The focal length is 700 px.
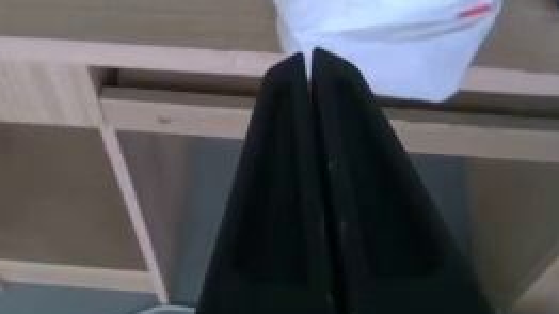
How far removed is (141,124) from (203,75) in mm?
74

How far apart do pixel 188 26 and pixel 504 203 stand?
2.133 ft

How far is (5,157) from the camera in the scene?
42.51 inches

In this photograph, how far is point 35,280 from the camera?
1.125 m

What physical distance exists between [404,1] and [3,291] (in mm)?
921

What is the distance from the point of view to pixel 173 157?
1005 mm

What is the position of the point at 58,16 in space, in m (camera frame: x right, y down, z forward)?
(-0.168, -0.106, 0.523)

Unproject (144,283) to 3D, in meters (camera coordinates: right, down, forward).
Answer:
(-0.211, 0.192, 1.096)

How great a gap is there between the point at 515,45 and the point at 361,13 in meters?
0.143

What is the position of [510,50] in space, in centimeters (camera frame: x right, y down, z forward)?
(16.8, -7.9, 53.0)

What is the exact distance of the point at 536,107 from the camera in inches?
24.77

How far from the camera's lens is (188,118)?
0.623 metres

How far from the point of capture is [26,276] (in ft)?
3.604

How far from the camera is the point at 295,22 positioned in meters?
0.471

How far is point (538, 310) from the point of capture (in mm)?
1025

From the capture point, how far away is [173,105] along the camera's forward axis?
609mm

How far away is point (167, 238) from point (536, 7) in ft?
2.106
